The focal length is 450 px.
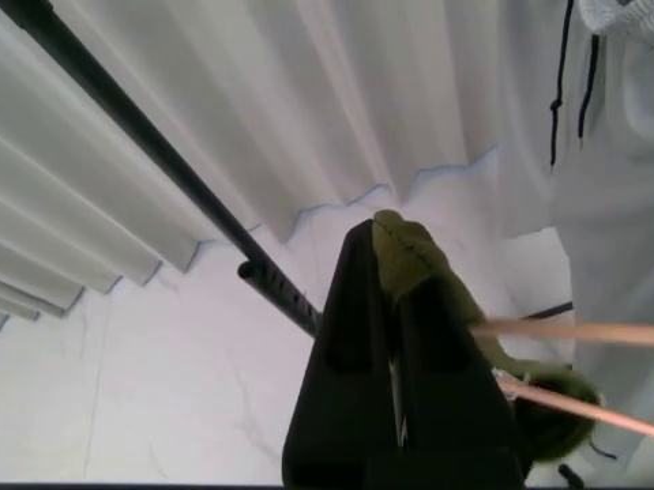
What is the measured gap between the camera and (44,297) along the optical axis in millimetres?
1583

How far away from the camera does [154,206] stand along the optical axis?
4.655ft

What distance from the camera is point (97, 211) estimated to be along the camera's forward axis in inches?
50.95

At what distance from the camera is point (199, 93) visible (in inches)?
41.93

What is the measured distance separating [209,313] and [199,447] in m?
0.409

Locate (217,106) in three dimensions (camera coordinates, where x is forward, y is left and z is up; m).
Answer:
(1.116, 0.273, 0.345)

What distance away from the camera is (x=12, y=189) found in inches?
45.93

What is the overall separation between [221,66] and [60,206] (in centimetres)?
63.5

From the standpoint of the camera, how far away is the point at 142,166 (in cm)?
125.7

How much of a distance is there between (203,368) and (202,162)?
2.035 feet

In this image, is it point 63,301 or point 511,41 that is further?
point 63,301

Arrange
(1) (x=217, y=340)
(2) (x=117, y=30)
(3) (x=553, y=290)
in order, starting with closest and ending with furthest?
(2) (x=117, y=30)
(3) (x=553, y=290)
(1) (x=217, y=340)

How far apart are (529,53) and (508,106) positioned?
7.4cm

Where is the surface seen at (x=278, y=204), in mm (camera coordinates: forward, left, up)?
(1441, 154, 129)

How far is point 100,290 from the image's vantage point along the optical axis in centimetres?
163.3

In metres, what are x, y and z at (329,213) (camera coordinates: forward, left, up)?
(1.517, -0.009, 0.108)

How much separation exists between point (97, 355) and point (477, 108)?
4.759ft

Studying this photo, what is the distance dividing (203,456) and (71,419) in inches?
20.16

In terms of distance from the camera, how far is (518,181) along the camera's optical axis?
566 mm

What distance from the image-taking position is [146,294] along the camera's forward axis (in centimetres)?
159.4

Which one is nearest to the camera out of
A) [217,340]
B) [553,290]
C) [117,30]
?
[117,30]

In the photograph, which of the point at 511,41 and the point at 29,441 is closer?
the point at 511,41

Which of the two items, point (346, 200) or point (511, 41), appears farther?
point (346, 200)
